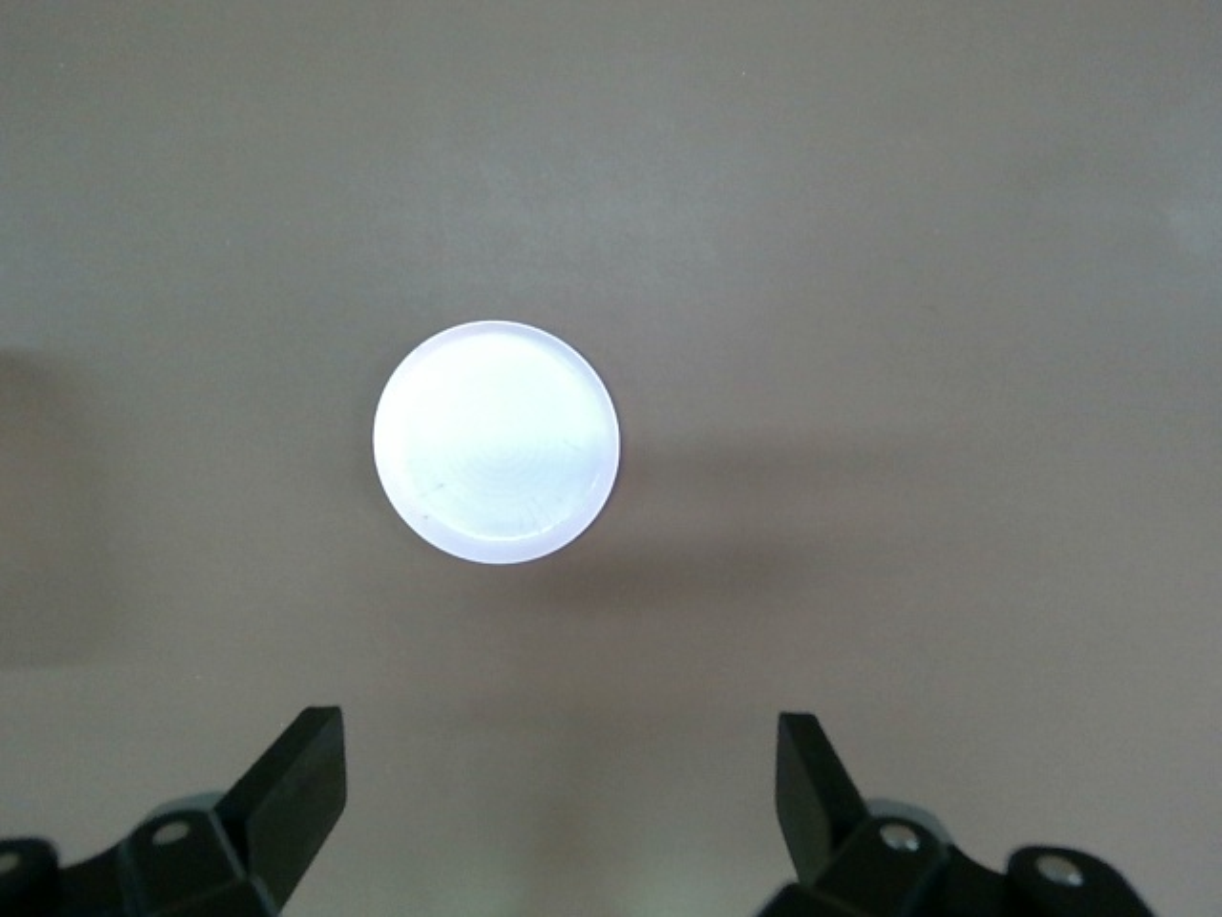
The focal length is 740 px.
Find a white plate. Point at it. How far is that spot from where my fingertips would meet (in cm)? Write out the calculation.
Where the fingertips would meet: at (567, 730), depth ≈ 16.4 cm
White plate: at (493, 421), depth ≈ 55.9 cm
Forward = object depth - fingertip depth = 55.9 - 16.4 = 39.5 cm
Right of the fingertips ≈ -8.2 cm
Down from the fingertips ≈ -9.0 cm
Straight-line distance = sqrt(forward^2 + right^2 + down^2) = sqrt(39.5^2 + (-8.2)^2 + (-9.0)^2) = 41.3 cm
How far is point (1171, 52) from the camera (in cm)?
52.1
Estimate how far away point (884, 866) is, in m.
0.099
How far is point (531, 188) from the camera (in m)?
0.536
